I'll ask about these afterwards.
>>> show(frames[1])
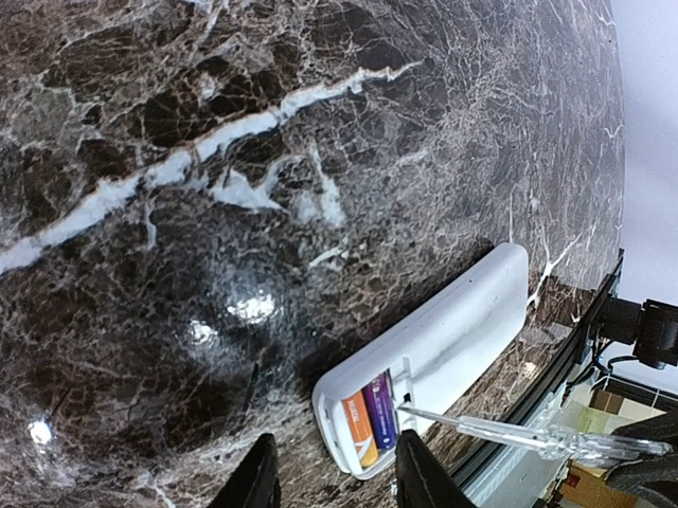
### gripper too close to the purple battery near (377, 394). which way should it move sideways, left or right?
Left.

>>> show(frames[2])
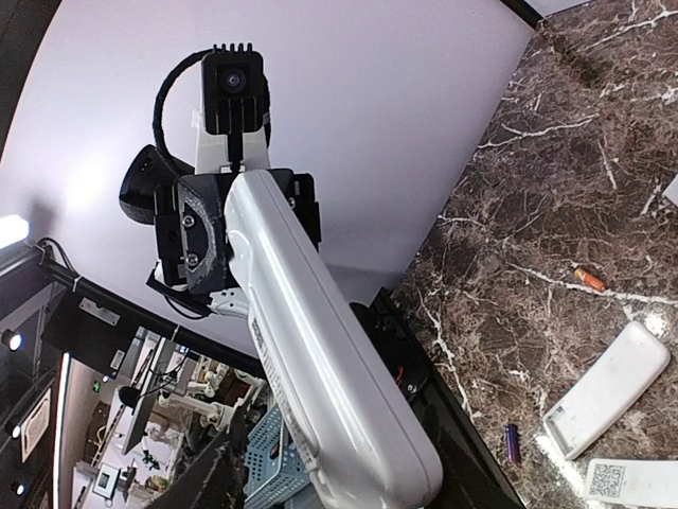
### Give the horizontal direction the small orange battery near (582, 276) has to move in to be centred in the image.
Left.

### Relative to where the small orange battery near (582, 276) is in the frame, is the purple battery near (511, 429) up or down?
Down.

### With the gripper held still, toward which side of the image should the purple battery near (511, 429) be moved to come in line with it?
Left.

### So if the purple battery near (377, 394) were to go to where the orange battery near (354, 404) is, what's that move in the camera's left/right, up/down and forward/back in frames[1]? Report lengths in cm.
Left by 0.8 cm, down by 0.1 cm, back by 0.6 cm.

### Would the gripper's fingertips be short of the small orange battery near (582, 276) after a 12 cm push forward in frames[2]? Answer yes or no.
Yes.

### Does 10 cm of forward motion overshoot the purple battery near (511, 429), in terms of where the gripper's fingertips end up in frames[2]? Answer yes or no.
No.

